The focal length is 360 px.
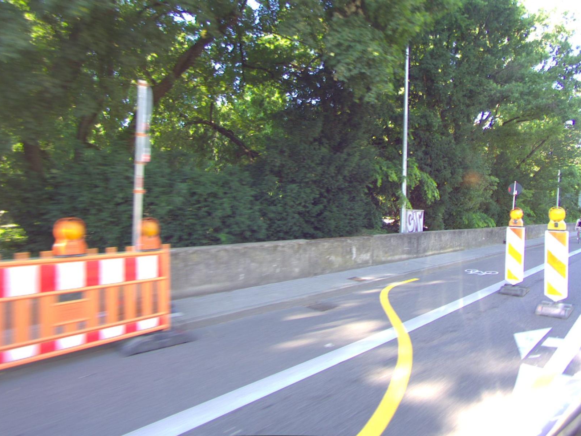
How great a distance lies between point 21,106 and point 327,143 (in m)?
6.84

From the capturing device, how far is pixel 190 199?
7.09 metres

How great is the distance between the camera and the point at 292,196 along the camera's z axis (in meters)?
9.50

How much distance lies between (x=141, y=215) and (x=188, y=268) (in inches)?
57.4

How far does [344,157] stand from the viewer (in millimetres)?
9863

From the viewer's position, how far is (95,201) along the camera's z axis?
5.99 metres

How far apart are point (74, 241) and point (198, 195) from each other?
7.63 feet

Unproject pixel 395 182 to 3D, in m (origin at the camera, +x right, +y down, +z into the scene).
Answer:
(3.90, -1.27, 13.60)

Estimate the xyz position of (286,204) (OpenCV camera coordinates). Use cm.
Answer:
(-10, -35, 937)

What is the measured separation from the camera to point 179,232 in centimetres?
688

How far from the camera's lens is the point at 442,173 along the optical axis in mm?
14114

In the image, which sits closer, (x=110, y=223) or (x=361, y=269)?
(x=110, y=223)

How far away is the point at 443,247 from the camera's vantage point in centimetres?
1277

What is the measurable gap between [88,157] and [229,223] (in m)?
2.87

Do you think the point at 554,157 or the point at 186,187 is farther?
the point at 554,157

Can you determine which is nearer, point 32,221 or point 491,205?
point 32,221

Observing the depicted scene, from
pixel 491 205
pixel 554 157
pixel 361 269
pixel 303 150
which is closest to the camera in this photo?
pixel 361 269

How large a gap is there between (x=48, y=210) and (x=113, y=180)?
1.24 m

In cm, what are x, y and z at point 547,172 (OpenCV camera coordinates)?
(2056, -355, 2971)

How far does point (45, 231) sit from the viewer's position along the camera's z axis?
636 centimetres

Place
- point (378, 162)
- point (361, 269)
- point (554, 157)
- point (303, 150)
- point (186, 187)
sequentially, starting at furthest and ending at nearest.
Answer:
1. point (554, 157)
2. point (378, 162)
3. point (303, 150)
4. point (361, 269)
5. point (186, 187)

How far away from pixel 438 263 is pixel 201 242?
6.75m

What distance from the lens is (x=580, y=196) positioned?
135ft
